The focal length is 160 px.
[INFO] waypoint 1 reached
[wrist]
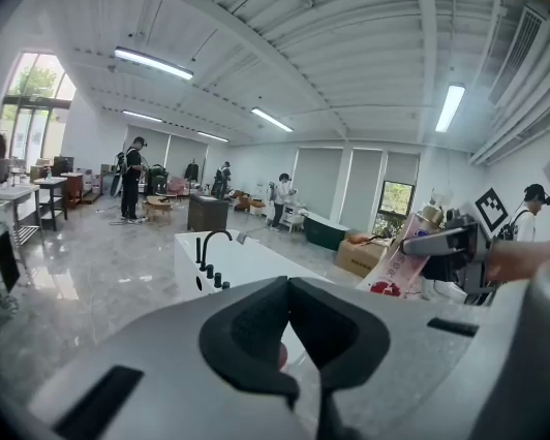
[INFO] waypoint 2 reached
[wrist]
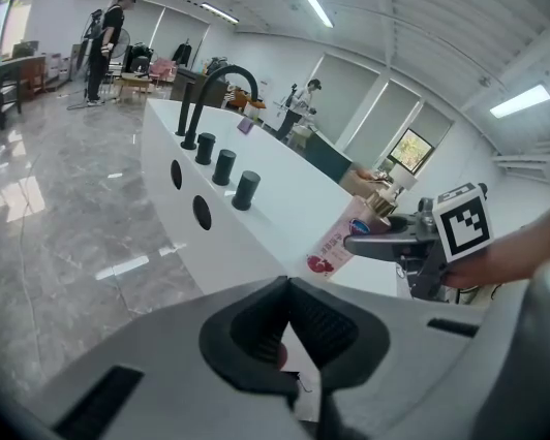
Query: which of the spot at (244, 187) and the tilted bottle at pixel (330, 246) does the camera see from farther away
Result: the spot at (244, 187)
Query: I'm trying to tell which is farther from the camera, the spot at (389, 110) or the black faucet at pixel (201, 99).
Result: the spot at (389, 110)
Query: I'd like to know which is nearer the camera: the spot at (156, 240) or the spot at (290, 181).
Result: the spot at (156, 240)
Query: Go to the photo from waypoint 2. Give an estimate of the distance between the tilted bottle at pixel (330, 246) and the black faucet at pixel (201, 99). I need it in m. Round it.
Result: 0.5 meters
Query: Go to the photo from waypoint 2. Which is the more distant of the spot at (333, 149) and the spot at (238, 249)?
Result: the spot at (333, 149)
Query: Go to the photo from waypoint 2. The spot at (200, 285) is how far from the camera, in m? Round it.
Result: 0.7 meters
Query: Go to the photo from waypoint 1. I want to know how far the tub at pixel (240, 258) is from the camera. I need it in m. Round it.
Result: 1.9 meters
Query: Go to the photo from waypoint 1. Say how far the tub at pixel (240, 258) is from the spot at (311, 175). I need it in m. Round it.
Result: 3.7 meters
